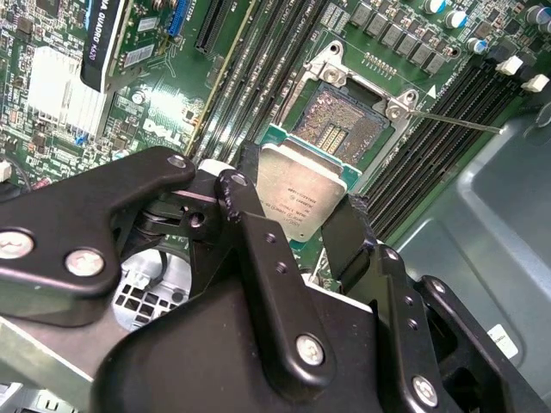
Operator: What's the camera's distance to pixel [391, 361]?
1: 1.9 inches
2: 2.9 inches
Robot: 2
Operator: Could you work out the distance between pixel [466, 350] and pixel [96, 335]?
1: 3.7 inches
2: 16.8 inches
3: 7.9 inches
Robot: 1
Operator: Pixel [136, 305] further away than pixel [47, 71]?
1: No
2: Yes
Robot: 2
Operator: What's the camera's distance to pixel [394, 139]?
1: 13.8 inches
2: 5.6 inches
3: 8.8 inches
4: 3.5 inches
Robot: 3
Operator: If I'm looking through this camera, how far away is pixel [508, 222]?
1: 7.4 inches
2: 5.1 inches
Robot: 1
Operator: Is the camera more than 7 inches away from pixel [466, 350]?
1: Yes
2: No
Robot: 2
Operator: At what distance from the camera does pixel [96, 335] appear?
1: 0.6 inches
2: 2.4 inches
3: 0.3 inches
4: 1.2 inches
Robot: 2
